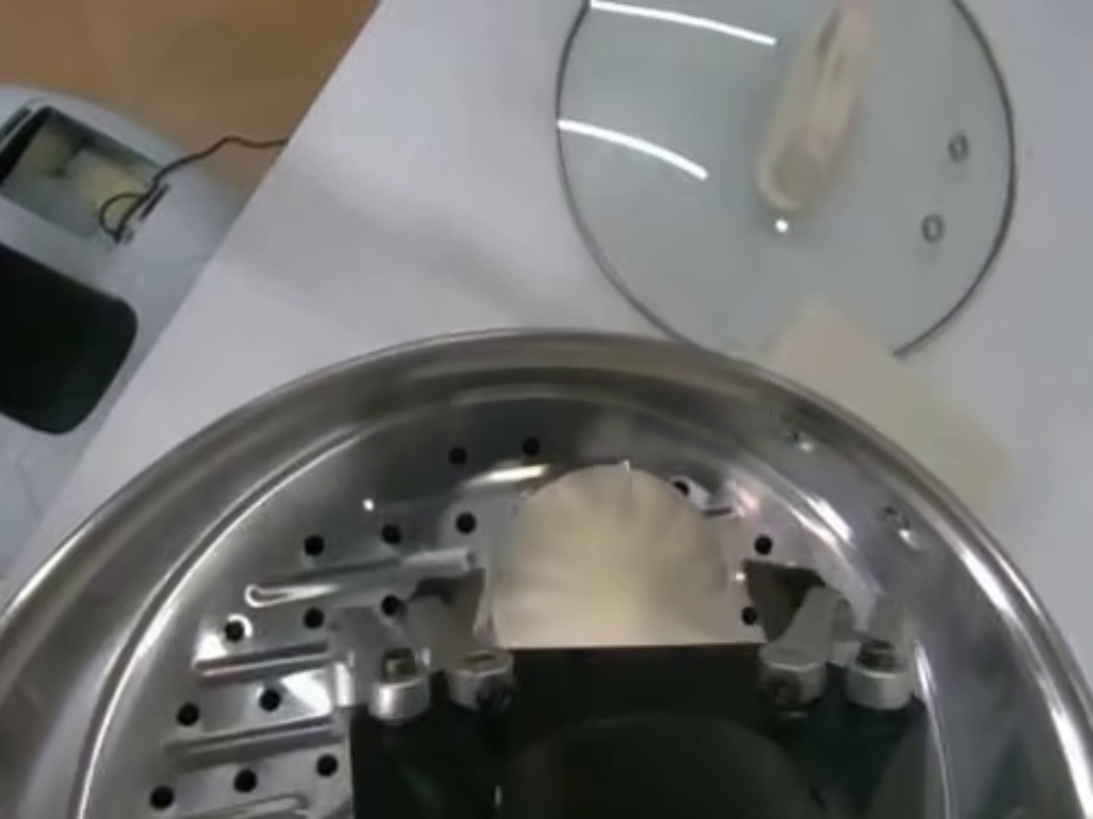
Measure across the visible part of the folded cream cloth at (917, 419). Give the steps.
Actual span ≈ 16.1 cm
Edges: (788, 328), (1008, 483)
Apparent span = √((1008 - 788)² + (483 - 328)²) = 269 px
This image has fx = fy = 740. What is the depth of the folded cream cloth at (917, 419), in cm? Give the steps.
Distance = focal length × actual span / apparent span = 740 × 16.1 / 269 = 44.3 cm
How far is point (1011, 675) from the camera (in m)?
0.23
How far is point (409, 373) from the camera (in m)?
0.25
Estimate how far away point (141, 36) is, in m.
1.15
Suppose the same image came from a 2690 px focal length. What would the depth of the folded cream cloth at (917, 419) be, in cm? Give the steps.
Distance = focal length × actual span / apparent span = 2690 × 16.1 / 269 = 161.0 cm
